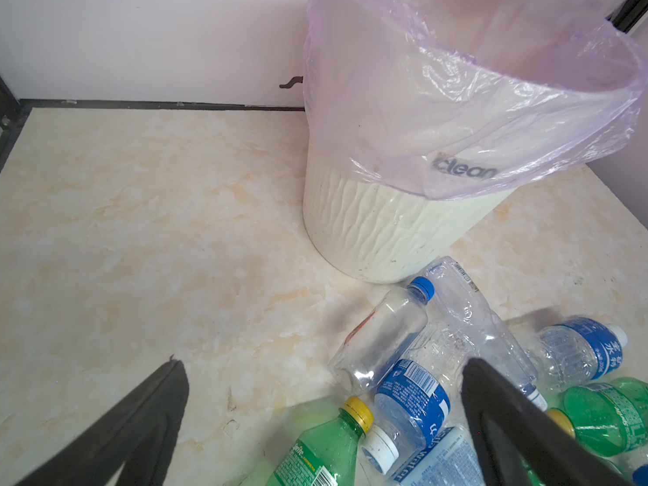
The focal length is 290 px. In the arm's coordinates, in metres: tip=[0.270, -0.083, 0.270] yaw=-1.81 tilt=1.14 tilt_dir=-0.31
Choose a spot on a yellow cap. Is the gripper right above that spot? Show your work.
Yellow cap: at (356, 408)
Spot straight below the gripper: (279, 436)
Gap right in the picture ≈ 0.070 m
Gap up in the picture ≈ 0.019 m
Picture right, in the arm's axes = (cos(yaw), sin(yaw)) = (cos(-1.81), sin(-1.81)) = (-0.237, -0.972)
Picture up, in the arm's axes = (-sin(yaw), cos(yaw)) = (0.972, -0.237)
Move = gap right * picture right + gap up * picture up = 0.070 * (-0.237, -0.972) + 0.019 * (0.972, -0.237) = (0.002, -0.073) m
New position = tip + move = (0.270, -0.083) + (0.002, -0.073) = (0.272, -0.156) m
Length of the move = sqrt(0.002^2 + (-0.073)^2) = 0.073 m
Lined up (within 0.02 m)? 0.073 >= 0.02, so no
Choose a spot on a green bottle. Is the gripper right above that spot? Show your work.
Green bottle: at (618, 415)
Spot straight below the gripper: (279, 436)
Gap right in the picture ≈ 0.354 m
Gap up in the picture ≈ 0.014 m
Picture right, in the arm's axes = (cos(yaw), sin(yaw)) = (cos(-1.81), sin(-1.81)) = (-0.237, -0.972)
Picture up, in the arm's axes = (-sin(yaw), cos(yaw)) = (0.972, -0.237)
Move = gap right * picture right + gap up * picture up = 0.354 * (-0.237, -0.972) + 0.014 * (0.972, -0.237) = (-0.070, -0.347) m
New position = tip + move = (0.270, -0.083) + (-0.070, -0.347) = (0.200, -0.430) m
Length of the move = sqrt((-0.070)^2 + (-0.347)^2) = 0.354 m
Lined up (within 0.02 m)? 0.354 >= 0.02, so no
